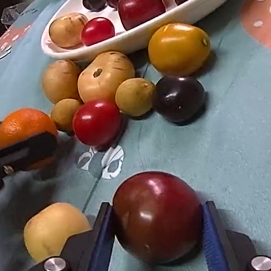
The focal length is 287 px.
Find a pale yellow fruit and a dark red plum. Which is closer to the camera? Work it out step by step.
Pale yellow fruit: pixel (54, 230), depth ≈ 12.7 cm
Dark red plum: pixel (158, 224), depth ≈ 10.6 cm
Comparison: 10.6 < 12.7
Closer: dark red plum
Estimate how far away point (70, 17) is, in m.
0.275
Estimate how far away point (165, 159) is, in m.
0.162
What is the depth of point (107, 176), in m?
0.175
